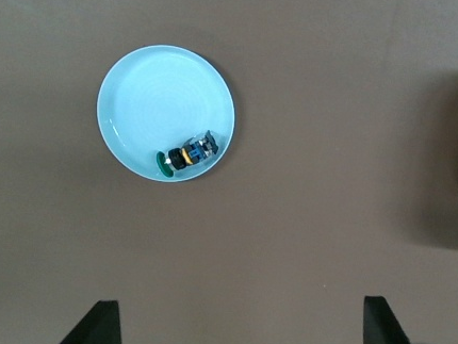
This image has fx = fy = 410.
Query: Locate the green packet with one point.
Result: I don't see any green packet in this image.
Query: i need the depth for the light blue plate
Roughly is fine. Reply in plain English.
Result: Estimated at 57 centimeters.
